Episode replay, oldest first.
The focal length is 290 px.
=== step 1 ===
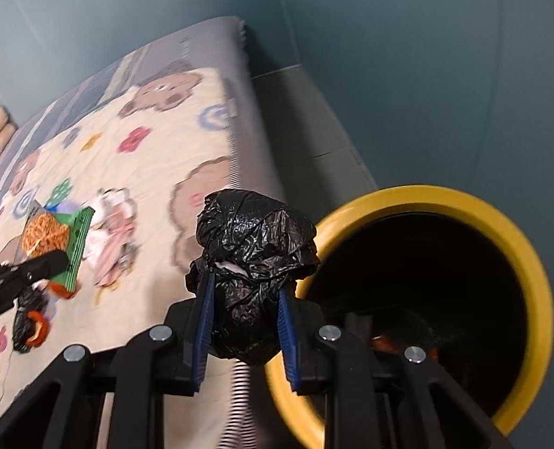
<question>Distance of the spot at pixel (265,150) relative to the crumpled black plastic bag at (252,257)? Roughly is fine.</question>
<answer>around 49 centimetres</answer>
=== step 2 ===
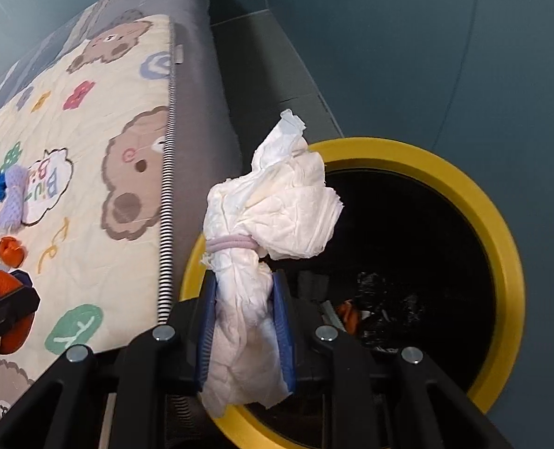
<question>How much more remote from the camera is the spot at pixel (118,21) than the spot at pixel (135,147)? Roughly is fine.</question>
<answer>around 22 centimetres</answer>
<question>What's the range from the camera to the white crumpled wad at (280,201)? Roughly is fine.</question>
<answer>around 12 centimetres</answer>
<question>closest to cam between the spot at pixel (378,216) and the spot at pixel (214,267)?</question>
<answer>the spot at pixel (214,267)</answer>
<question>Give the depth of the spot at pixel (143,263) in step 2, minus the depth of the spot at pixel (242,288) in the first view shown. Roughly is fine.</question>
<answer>14 centimetres</answer>
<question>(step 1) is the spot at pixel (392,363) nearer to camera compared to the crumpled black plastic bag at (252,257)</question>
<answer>yes</answer>
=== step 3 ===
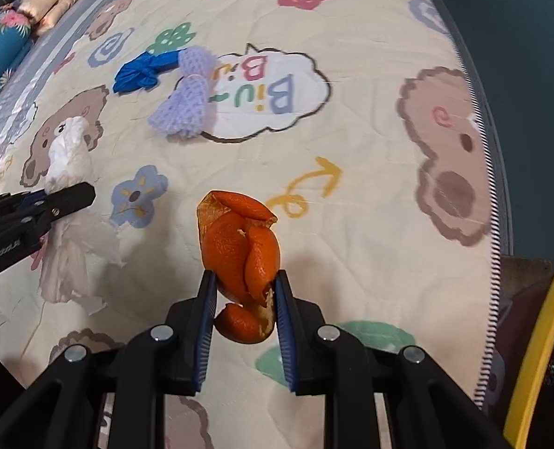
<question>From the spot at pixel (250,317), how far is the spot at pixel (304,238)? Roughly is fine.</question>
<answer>around 11 centimetres</answer>
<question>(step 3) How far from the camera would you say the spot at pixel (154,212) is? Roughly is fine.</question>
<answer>around 27 centimetres</answer>
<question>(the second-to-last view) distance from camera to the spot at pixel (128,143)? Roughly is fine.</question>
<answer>around 32 centimetres</answer>
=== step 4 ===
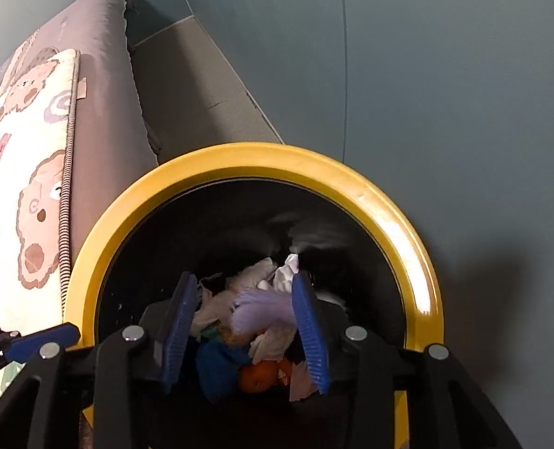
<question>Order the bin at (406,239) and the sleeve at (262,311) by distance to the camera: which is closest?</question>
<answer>the bin</answer>
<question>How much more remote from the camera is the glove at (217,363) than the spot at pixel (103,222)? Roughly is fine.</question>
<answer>around 12 centimetres</answer>
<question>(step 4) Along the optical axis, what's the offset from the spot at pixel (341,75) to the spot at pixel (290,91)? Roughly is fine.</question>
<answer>around 23 centimetres</answer>
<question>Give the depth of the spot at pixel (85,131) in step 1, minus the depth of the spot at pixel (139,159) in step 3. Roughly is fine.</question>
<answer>33 centimetres</answer>
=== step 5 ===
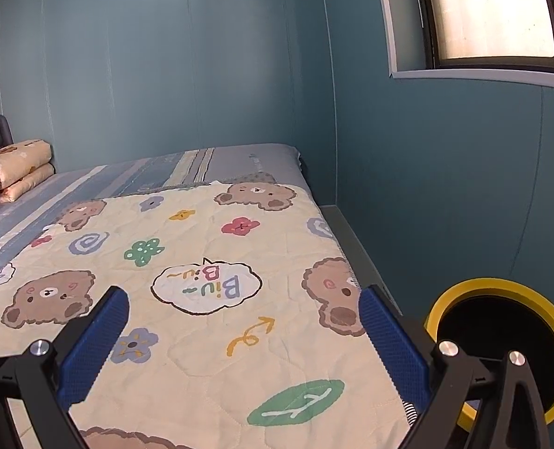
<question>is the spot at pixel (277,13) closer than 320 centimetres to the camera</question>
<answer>yes</answer>
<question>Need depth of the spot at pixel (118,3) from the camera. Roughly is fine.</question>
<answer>around 125 centimetres</answer>
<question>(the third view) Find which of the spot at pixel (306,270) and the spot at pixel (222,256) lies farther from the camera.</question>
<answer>the spot at pixel (306,270)</answer>
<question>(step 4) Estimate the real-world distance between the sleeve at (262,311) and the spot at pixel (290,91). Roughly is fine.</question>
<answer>around 41 centimetres</answer>
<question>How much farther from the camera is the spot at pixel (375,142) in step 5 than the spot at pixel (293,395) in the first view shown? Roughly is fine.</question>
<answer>100 centimetres</answer>
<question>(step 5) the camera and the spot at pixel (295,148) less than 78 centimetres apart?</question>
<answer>no</answer>
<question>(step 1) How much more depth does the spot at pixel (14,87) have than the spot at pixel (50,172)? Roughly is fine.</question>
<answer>around 60 centimetres</answer>
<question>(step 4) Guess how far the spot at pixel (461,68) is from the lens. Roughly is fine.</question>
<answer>around 13 centimetres</answer>
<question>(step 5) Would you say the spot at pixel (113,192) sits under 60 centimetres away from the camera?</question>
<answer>no</answer>
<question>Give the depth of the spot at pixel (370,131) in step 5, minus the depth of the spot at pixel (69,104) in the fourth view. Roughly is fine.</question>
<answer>86 centimetres</answer>
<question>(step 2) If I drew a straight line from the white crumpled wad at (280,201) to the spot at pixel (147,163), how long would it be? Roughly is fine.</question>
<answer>around 24 centimetres</answer>
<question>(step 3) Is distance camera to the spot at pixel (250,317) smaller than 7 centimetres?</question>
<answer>no</answer>
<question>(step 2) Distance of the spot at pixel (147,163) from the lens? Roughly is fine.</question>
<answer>around 30 centimetres</answer>
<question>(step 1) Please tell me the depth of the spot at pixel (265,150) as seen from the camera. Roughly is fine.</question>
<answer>around 57 centimetres</answer>
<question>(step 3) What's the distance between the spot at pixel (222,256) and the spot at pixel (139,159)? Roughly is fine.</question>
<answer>around 24 centimetres</answer>
